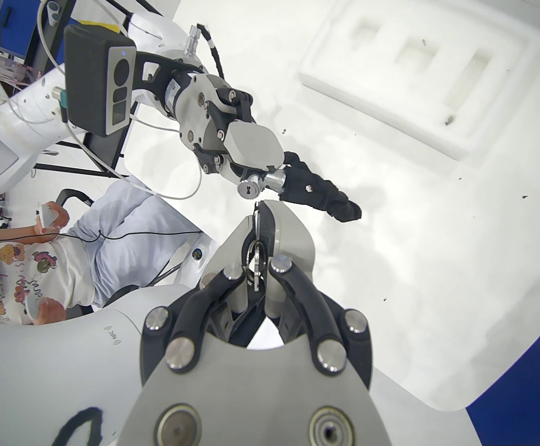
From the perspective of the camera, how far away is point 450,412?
0.297m

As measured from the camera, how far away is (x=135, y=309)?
371 mm

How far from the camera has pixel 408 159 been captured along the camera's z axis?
0.324m

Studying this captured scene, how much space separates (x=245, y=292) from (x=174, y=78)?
0.232 metres

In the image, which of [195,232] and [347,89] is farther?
[195,232]

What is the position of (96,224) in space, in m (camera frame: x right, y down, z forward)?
(-0.610, 0.033, 0.708)

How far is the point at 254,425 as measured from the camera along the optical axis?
0.148ft

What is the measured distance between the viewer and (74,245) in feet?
2.199

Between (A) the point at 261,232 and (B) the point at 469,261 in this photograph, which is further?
(B) the point at 469,261

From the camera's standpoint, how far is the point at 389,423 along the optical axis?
87.4 cm

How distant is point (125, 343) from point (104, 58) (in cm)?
38.5

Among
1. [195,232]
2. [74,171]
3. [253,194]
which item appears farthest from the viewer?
[74,171]

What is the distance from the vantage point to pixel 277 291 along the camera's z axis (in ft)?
0.277

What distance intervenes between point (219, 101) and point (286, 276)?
16.5 centimetres

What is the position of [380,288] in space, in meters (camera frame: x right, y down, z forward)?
(0.205, 0.128, 0.347)

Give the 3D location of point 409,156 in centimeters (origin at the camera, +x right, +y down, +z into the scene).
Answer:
(24.2, -9.8, 32.3)

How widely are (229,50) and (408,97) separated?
0.400 meters

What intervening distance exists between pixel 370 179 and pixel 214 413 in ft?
1.242

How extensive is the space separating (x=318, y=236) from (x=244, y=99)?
284mm

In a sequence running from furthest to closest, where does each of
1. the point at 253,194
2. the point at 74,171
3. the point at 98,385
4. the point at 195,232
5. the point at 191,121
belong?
1. the point at 74,171
2. the point at 195,232
3. the point at 98,385
4. the point at 191,121
5. the point at 253,194

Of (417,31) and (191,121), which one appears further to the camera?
(417,31)

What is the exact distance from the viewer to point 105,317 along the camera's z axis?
0.331 metres

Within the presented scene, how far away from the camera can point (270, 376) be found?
5.4 centimetres
